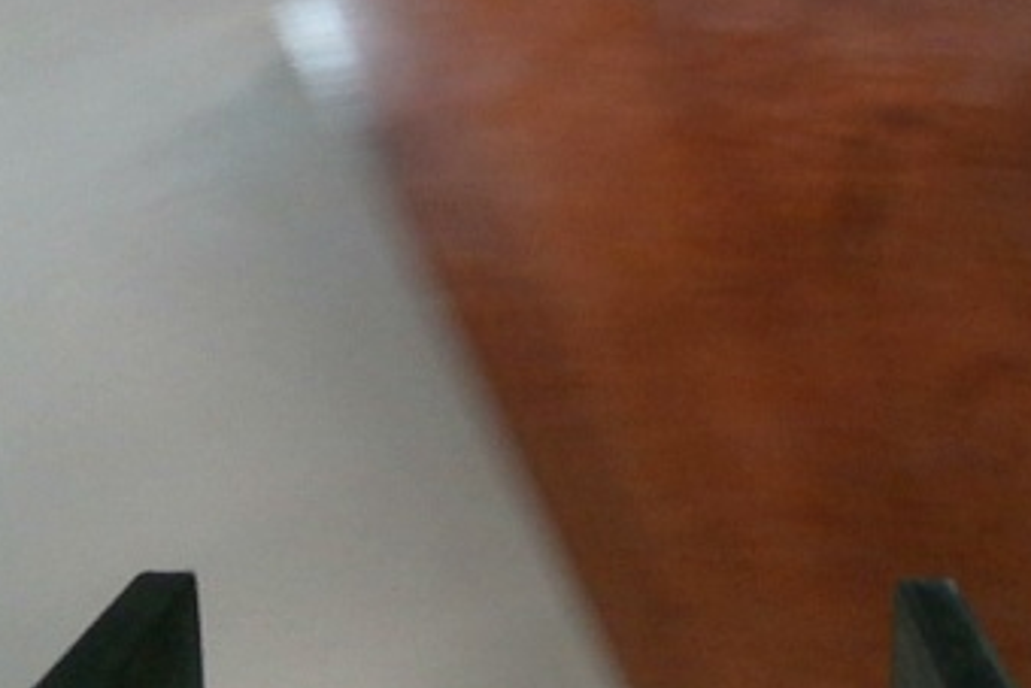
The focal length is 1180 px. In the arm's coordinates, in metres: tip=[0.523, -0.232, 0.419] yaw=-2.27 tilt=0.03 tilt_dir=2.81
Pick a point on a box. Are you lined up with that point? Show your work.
Box: at (853, 243)
Spot straight below the gripper: (579, 309)
Offset right in the image ≈ 0.087 m
Offset up in the image ≈ 0.019 m
Image right, in the arm's axes = (cos(yaw), sin(yaw)) = (cos(-2.27), sin(-2.27)) = (-0.644, -0.765)
Image up, in the arm's axes = (-sin(yaw), cos(yaw)) = (0.765, -0.644)
Move = offset right × image right + offset up × image up = 0.087 × (-0.644, -0.765) + 0.019 × (0.765, -0.644) = (-0.041, -0.079) m
Goal = tip + move = (0.523, -0.232) + (-0.041, -0.079) = (0.482, -0.311) m
Distance to move = √((-0.041)² + (-0.079)²) = 0.089 m
Lined up (within 0.02 m)? 0.089 ≥ 0.02, so no
